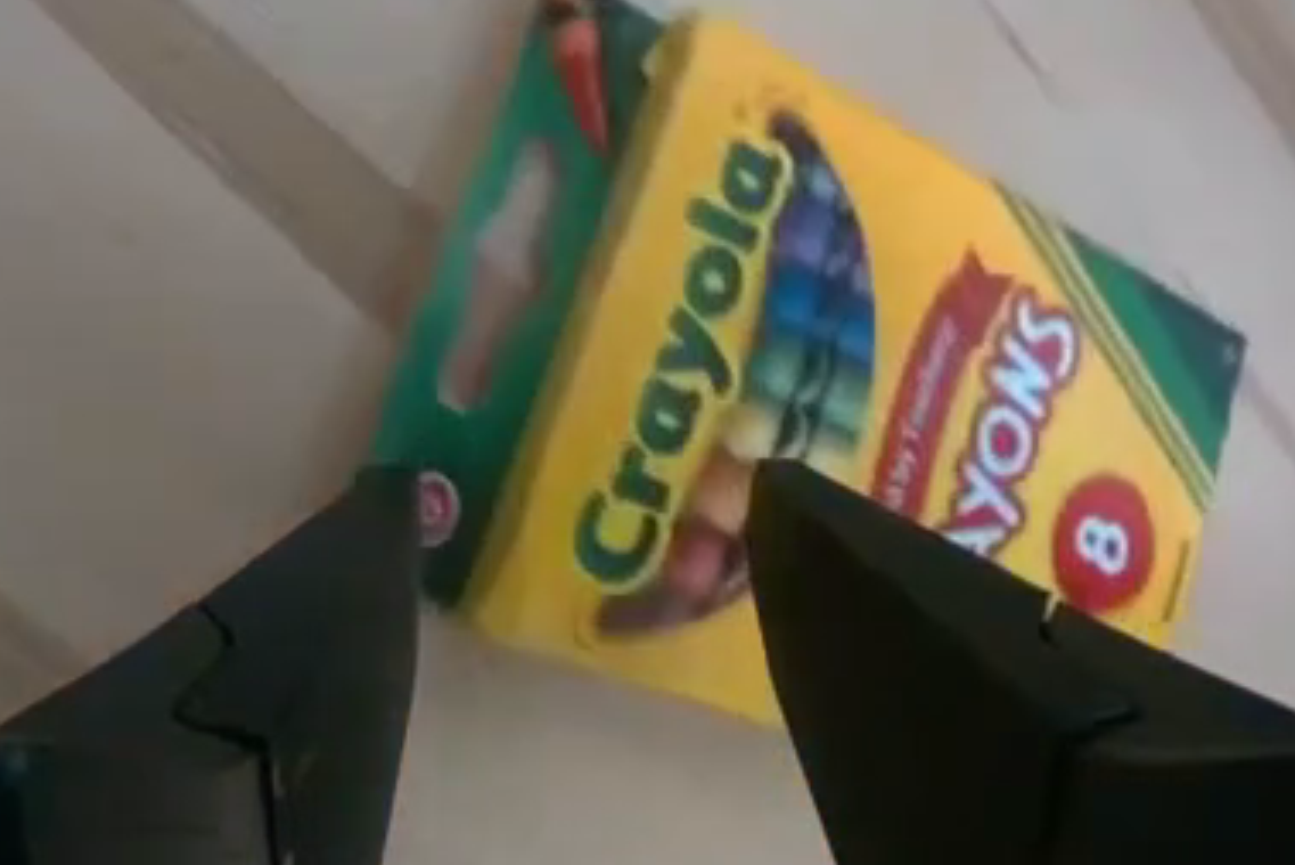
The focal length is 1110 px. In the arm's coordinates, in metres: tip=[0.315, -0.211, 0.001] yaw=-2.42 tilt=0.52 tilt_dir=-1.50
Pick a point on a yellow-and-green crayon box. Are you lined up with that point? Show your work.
Yellow-and-green crayon box: pixel (838, 312)
Spot straight below the gripper: (578, 505)
Gap right in the image ≈ 0.033 m
Gap up in the image ≈ 0.021 m
Image right, in the arm's axes = (cos(yaw), sin(yaw)) = (cos(-2.42), sin(-2.42)) = (-0.751, -0.661)
Image up, in the arm's axes = (-sin(yaw), cos(yaw)) = (0.661, -0.751)
Move = gap right × image right + gap up × image up = 0.033 × (-0.751, -0.661) + 0.021 × (0.661, -0.751) = (-0.011, -0.038) m
Target = tip + move = (0.315, -0.211) + (-0.011, -0.038) = (0.304, -0.249) m
Length of the move = √((-0.011)² + (-0.038)²) = 0.040 m
Lined up (within 0.02 m)? 0.040 ≥ 0.02, so no
